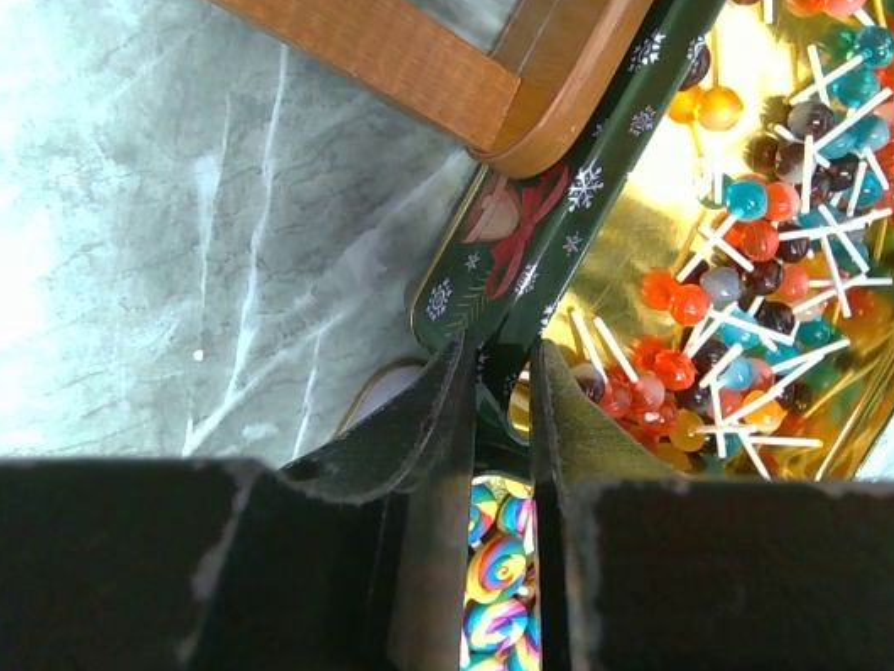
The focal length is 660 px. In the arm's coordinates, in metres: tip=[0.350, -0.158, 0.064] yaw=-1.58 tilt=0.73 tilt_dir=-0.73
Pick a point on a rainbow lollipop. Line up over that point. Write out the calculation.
Rainbow lollipop: pixel (496, 626)
Going straight down, the gripper lands at: (472, 320)
Offset right in the image: about 0.015 m
Offset up in the image: about -0.132 m
Image right, in the arm's axes = (cos(yaw), sin(yaw)) = (cos(-1.58), sin(-1.58)) = (-0.009, -1.000)
Image up, in the arm's axes = (-sin(yaw), cos(yaw)) = (1.000, -0.009)
Move = offset right * image right + offset up * image up = 0.015 * (-0.009, -1.000) + (-0.132) * (1.000, -0.009) = (-0.132, -0.014) m
Target = tip + move = (0.350, -0.158) + (-0.132, -0.014) = (0.218, -0.172) m
Length of the move = sqrt((-0.132)^2 + (-0.014)^2) = 0.133 m
Lined up before the move (within 0.02 m)? 0.133 >= 0.02, so no
